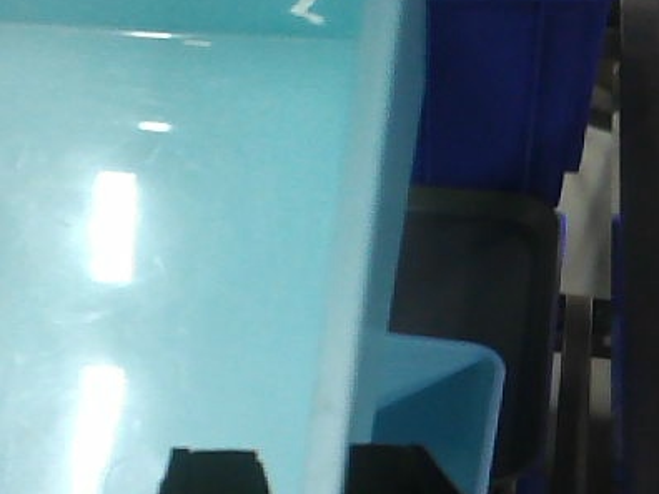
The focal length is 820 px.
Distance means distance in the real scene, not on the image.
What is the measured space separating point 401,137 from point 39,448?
0.12 meters

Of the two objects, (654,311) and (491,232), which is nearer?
(654,311)

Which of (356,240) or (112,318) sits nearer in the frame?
(356,240)

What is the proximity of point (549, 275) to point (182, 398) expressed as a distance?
0.37m

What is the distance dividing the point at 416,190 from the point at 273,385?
0.39 m

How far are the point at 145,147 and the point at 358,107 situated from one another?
3.65 inches

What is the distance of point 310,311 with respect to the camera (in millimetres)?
216

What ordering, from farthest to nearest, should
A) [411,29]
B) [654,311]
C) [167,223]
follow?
1. [654,311]
2. [167,223]
3. [411,29]

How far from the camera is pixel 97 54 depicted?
22.4cm

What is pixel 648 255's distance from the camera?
488mm

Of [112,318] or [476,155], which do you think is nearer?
[112,318]

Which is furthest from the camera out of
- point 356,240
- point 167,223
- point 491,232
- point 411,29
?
point 491,232

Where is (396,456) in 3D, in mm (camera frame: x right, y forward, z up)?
(9, 106, -27)

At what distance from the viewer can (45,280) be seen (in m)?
0.21

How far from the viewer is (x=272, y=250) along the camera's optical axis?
21.6 centimetres

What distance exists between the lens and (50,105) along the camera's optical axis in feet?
0.72

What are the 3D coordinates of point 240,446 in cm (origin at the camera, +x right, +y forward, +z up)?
(-2.3, 20.8, -5.1)

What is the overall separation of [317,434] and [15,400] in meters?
0.13

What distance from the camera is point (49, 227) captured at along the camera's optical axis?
0.700 feet

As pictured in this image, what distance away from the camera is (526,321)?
50.9 centimetres

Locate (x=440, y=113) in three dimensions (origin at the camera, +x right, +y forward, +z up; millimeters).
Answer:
(71, 544, 86)

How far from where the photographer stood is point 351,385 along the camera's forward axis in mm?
116

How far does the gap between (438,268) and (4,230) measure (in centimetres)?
38.9
